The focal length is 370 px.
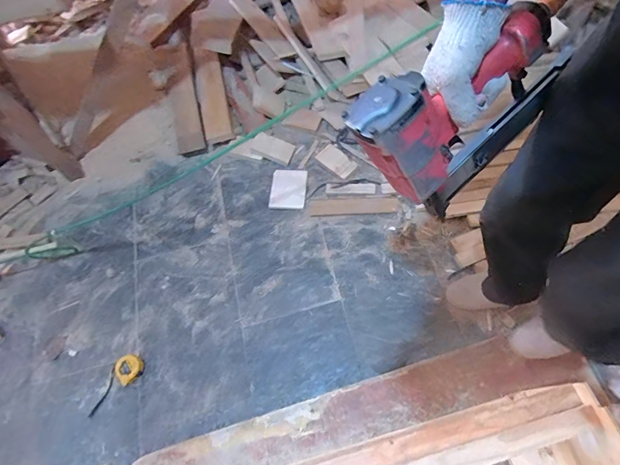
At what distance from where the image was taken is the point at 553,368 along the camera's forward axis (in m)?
0.91

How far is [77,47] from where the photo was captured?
1.49 metres

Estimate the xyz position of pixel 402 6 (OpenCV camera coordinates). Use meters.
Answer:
(0.380, -0.921, 1.469)

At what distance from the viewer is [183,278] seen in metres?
1.16

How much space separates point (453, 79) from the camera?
0.39 metres

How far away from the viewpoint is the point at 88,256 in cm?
122.5

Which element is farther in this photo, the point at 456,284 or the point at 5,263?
the point at 5,263

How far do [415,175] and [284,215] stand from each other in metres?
0.81

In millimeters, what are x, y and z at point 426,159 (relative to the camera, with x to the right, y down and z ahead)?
(137, -85, 418)

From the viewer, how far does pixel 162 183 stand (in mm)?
1324

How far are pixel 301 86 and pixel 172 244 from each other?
758mm

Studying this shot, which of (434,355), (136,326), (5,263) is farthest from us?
(5,263)

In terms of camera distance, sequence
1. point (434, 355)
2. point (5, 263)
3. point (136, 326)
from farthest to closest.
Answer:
1. point (5, 263)
2. point (136, 326)
3. point (434, 355)

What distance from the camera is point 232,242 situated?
119.4 cm

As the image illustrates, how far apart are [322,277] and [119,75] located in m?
0.92

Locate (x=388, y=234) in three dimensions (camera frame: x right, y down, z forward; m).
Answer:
(0.251, 0.007, 1.138)

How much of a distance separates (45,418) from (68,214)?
0.64m

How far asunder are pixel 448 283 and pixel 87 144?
1.26 m

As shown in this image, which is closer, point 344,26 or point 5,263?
point 5,263

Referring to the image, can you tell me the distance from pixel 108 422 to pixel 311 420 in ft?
1.74

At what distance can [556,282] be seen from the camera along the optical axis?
18.28 inches

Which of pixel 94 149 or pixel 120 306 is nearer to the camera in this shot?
pixel 120 306

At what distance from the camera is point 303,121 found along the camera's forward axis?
137.2 centimetres
